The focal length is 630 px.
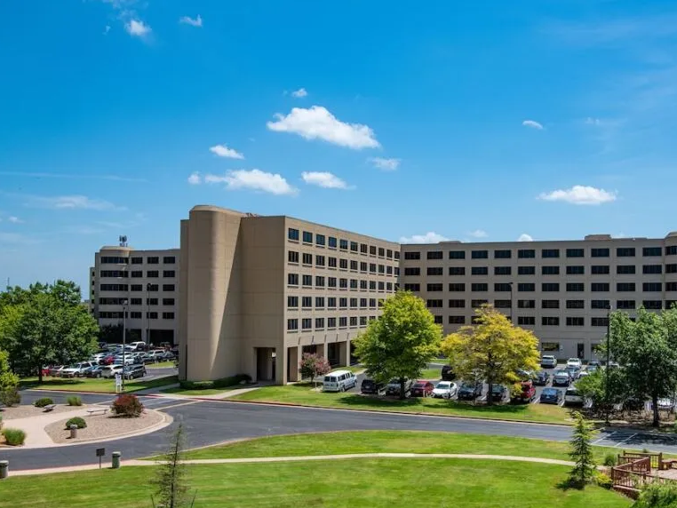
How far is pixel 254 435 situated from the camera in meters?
39.2

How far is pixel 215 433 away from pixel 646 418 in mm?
33076

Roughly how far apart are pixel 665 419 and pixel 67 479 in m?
42.6

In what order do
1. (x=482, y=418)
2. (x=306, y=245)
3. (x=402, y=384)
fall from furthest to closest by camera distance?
(x=306, y=245), (x=402, y=384), (x=482, y=418)

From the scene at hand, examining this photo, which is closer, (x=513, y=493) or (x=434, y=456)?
(x=513, y=493)

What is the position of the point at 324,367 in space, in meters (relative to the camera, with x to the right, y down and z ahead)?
(-1.46, 11.96, 66.15)

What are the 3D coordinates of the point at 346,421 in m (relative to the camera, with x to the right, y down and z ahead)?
(0.54, 11.97, 44.78)

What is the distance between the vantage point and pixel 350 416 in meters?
47.0

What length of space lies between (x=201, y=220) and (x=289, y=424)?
26.6 metres

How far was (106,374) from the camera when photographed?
71.5 metres

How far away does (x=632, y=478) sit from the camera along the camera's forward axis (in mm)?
27455

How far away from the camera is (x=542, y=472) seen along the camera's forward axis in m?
29.9

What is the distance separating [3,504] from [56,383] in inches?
1794

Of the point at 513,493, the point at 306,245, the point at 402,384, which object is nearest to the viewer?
the point at 513,493

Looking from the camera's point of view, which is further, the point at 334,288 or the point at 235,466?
the point at 334,288

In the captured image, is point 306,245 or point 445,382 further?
point 306,245

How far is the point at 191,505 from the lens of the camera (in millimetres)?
23385

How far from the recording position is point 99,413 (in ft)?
152

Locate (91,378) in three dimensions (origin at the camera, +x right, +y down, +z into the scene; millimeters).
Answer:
(-27672, 14016, 70270)

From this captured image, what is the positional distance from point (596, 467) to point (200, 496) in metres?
18.2

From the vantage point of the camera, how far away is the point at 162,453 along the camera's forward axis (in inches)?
1315

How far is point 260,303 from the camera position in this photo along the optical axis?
6518 cm

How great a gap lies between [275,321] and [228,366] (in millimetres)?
6544
